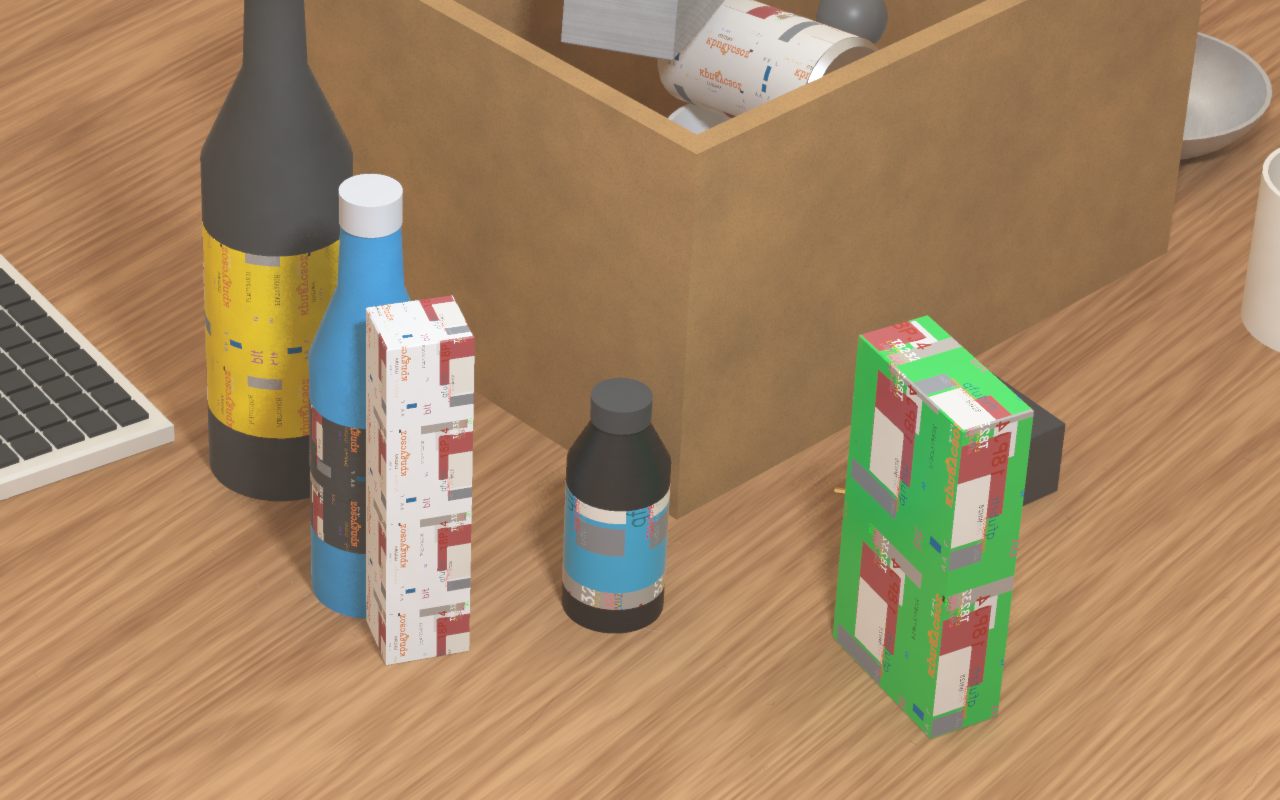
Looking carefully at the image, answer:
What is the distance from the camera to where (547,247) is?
196.8 cm

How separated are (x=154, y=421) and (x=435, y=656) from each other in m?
0.23

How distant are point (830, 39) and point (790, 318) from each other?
179 millimetres

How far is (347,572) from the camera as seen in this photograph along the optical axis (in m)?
1.88

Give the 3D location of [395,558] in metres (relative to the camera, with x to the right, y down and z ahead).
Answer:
(-0.117, 0.076, 1.830)

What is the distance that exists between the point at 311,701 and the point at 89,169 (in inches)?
20.31

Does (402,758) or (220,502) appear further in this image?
(220,502)

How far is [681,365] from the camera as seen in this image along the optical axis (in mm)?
1923

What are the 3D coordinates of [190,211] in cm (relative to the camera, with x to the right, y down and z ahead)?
(-26.0, -10.9, 220.6)

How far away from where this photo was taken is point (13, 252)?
2.16 metres

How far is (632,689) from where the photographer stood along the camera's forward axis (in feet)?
6.09

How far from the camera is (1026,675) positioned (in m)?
1.88

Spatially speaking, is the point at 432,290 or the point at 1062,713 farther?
the point at 432,290

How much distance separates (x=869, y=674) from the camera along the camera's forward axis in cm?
187.3

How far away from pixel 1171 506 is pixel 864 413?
0.863 feet

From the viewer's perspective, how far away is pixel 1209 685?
1.88 metres

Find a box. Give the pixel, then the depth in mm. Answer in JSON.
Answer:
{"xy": [419, 478], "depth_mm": 1808}

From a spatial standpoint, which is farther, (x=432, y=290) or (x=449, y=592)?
(x=432, y=290)

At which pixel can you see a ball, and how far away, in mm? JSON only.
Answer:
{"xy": [855, 17], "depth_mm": 2097}
